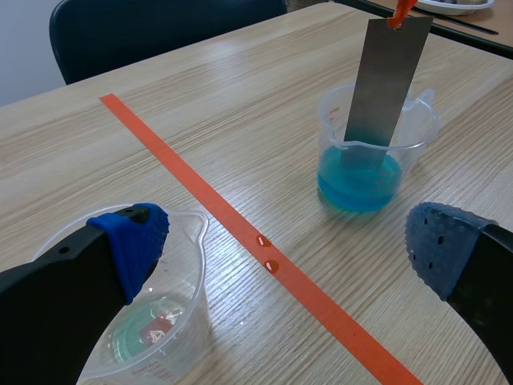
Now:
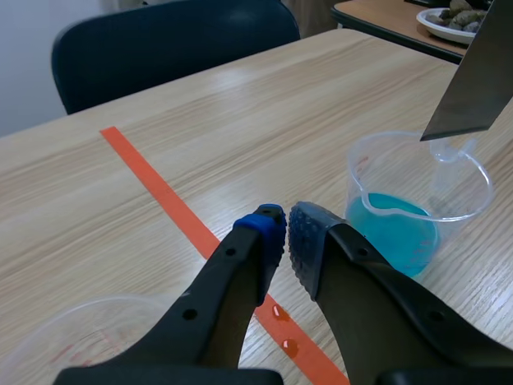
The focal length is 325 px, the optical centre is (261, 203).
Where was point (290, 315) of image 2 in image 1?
[272, 242]
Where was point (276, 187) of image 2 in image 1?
[262, 143]
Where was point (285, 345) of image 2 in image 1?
[267, 265]
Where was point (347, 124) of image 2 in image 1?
[328, 89]
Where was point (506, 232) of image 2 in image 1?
[463, 176]
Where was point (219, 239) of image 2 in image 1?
[210, 186]
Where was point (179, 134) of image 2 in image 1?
[173, 99]
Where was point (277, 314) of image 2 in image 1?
[261, 243]
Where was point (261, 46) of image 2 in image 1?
[249, 20]
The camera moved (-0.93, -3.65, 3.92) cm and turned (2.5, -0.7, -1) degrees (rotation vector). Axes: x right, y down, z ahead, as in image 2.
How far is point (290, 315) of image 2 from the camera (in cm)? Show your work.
Match in image 1: (272, 242)
Lens distortion: small
With the camera's turn undone = (272, 242) rotated by (-2.5, 0.7, 1) degrees = (275, 257)
Shift in y = 257 - 315 = -58 px
Pixels from centre = 257 - 203 = 54 px
Depth = (focal length × move down - pixels from centre × move ahead) / shift = (325 × (-3.65) - 54 × 3.92) / (-58) = (-1186.25 - 211.68) / (-58) = -1397.93 / (-58) = 24.1 cm
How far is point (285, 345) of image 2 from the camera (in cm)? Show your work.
Match in image 1: (267, 265)
Lens distortion: small
With the camera's turn undone = (267, 265) rotated by (-2.5, 0.7, 1) degrees = (270, 280)
Shift in y = 280 - 345 = -65 px
Pixels from centre = 280 - 203 = 77 px
Depth = (focal length × move down - pixels from centre × move ahead) / shift = (325 × (-3.65) - 77 × 3.92) / (-65) = (-1186.25 - 301.84) / (-65) = -1488.09 / (-65) = 22.9 cm
